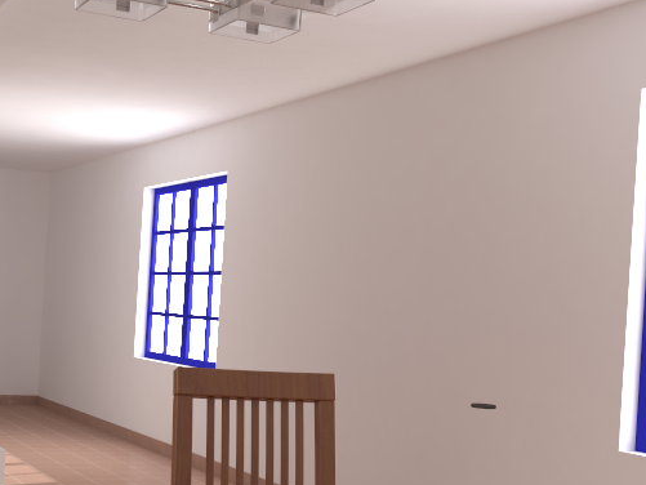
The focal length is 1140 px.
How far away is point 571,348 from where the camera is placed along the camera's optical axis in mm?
4834

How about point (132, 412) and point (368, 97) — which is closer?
point (368, 97)

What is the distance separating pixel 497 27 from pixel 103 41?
201 cm

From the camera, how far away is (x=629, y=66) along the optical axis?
470cm

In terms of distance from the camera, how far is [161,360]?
30.2 ft

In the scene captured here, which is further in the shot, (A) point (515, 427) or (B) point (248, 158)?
(B) point (248, 158)

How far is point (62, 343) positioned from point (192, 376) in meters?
9.51

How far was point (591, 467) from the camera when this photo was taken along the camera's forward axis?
15.3 ft

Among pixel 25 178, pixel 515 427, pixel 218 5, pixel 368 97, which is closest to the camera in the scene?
pixel 218 5

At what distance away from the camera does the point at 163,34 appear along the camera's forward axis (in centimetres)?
565

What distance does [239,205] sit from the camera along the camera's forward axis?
7.89 metres

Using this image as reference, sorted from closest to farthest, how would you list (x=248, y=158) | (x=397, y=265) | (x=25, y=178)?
(x=397, y=265) → (x=248, y=158) → (x=25, y=178)

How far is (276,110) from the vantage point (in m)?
7.50

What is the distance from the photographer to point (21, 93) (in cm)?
749

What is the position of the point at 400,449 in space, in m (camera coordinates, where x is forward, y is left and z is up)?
(5.89, -0.40, -1.07)

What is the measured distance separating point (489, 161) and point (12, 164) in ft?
24.0

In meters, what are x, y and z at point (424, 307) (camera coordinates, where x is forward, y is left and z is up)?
(5.81, -0.51, -0.33)

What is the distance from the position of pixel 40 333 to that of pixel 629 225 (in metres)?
8.72

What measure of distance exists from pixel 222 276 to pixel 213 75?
1.89m

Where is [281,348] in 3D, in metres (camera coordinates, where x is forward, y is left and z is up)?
(7.16, 0.26, -0.67)

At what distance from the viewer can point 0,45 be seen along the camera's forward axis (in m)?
6.09

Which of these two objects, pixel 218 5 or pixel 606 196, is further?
pixel 606 196

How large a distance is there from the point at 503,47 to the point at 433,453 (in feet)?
6.48
